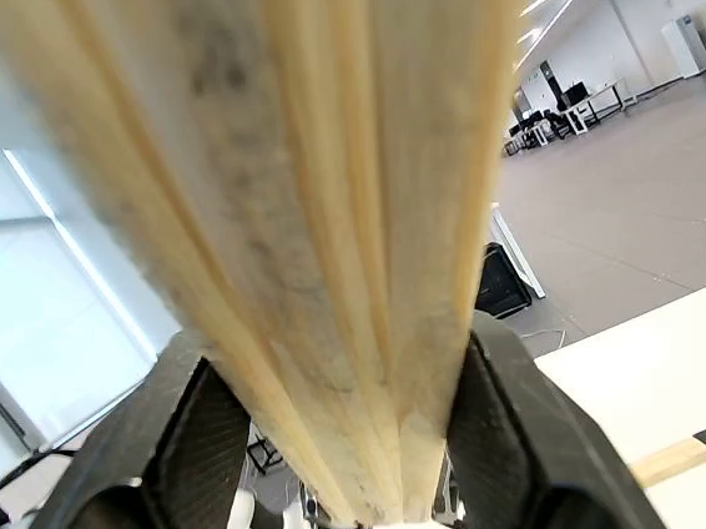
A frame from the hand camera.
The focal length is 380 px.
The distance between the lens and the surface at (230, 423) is 2.8 in.
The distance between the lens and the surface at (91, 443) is 2.2 in.
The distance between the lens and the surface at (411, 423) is 2.9 in.
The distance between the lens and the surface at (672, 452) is 14.5 in.
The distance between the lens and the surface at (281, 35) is 1.5 in.
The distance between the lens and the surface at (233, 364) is 2.4 in.
